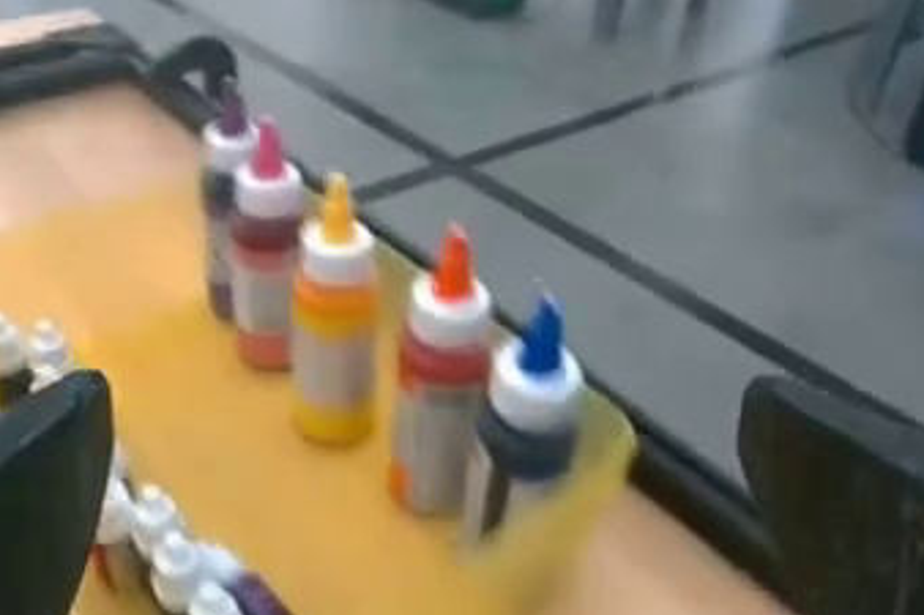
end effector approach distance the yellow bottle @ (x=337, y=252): 22.2 centimetres
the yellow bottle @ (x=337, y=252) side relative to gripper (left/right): left
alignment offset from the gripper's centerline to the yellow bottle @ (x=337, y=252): 1.3 centimetres left, 4.7 centimetres down
